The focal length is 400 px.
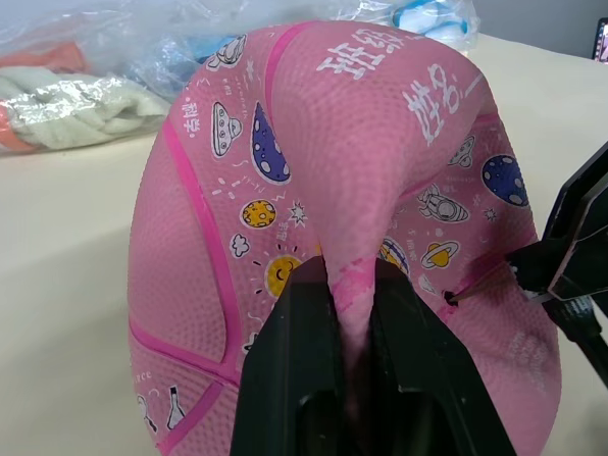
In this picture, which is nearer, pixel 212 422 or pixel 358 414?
pixel 358 414

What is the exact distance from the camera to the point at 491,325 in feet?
0.439

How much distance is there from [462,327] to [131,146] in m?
0.376

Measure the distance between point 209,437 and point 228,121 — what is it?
9.6 centimetres

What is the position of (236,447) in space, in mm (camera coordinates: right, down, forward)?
(-9, 30, 55)

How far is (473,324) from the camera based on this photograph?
5.34 inches

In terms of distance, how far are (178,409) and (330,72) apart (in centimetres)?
9.8

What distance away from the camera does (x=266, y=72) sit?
111 millimetres

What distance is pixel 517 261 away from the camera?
0.124 meters

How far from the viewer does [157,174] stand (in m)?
0.137

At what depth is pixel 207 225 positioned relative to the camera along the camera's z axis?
5.05 inches

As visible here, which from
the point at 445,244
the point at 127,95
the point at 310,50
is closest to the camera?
the point at 310,50

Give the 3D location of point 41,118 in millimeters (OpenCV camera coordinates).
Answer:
(-237, -98, 358)

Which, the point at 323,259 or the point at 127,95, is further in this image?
the point at 127,95

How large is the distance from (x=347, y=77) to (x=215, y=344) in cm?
7.9

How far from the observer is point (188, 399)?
11.2 centimetres

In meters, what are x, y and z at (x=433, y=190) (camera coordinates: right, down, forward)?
(0.047, -0.014, 0.147)

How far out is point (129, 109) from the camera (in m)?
0.377

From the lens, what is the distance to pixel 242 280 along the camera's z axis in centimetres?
12.0

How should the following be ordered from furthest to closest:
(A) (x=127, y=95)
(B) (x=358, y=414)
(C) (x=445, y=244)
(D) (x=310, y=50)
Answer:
(A) (x=127, y=95) → (C) (x=445, y=244) → (D) (x=310, y=50) → (B) (x=358, y=414)

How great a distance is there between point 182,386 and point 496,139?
13.8 centimetres

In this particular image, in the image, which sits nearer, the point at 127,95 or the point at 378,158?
the point at 378,158

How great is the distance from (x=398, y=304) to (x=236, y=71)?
10.2 cm
